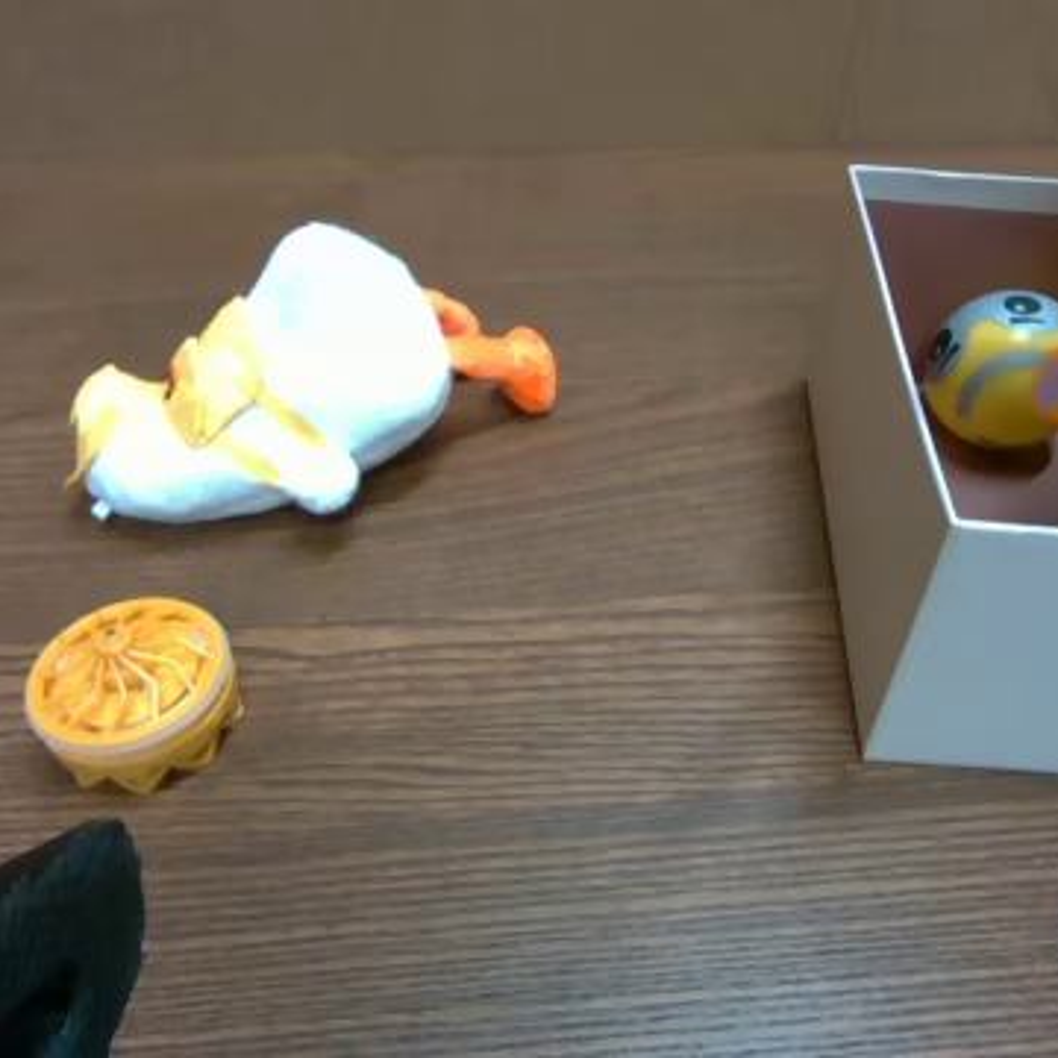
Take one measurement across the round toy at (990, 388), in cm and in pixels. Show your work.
Physical size ≈ 5.6 cm
Opposite edges: (972, 441), (1025, 292)
Size in the image = √((1025 - 972)² + (441 - 292)²) = 158 px
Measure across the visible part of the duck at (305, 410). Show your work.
Physical size ≈ 7.6 cm
Opposite edges: (249, 293), (348, 499)
Size in the image = √((348 - 249)² + (499 - 293)²) = 229 px
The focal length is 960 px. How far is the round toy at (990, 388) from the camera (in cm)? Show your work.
Distance from the camera = focal length · physical size / size in the image = 960 · 5.6 / 158 = 34.0 cm
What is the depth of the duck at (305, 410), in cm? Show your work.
Distance from the camera = focal length · physical size / size in the image = 960 · 7.6 / 229 = 31.9 cm
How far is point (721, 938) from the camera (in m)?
0.23
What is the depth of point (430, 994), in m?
0.22
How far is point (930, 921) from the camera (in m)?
0.24
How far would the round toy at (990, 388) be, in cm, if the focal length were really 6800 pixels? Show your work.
Distance from the camera = focal length · physical size / size in the image = 6800 · 5.6 / 158 = 241.0 cm
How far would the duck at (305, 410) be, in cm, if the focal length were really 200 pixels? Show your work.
Distance from the camera = focal length · physical size / size in the image = 200 · 7.6 / 229 = 6.6 cm
